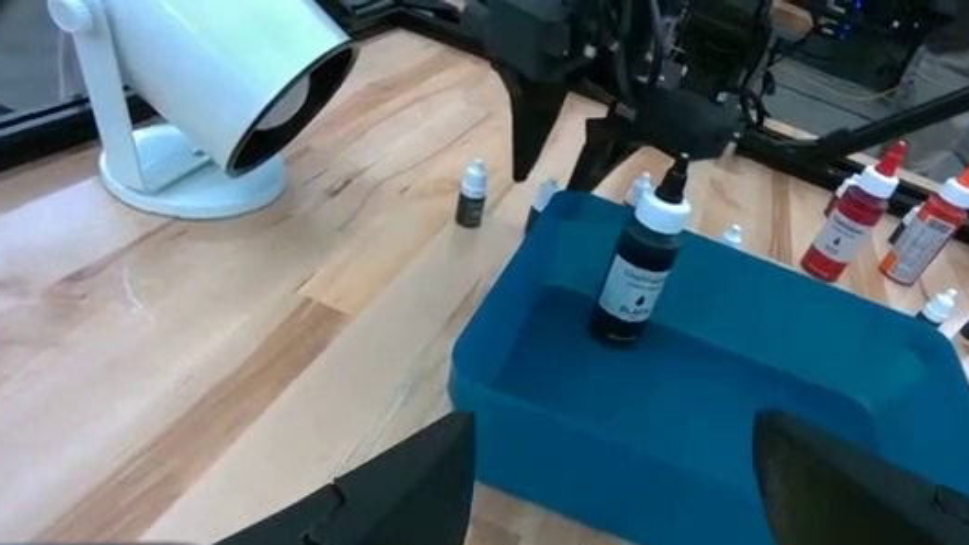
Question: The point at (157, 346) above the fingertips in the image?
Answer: yes

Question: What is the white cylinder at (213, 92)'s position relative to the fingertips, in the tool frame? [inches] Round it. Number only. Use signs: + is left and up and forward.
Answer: (8, 3, 9)

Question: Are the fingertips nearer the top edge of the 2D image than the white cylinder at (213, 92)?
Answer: no

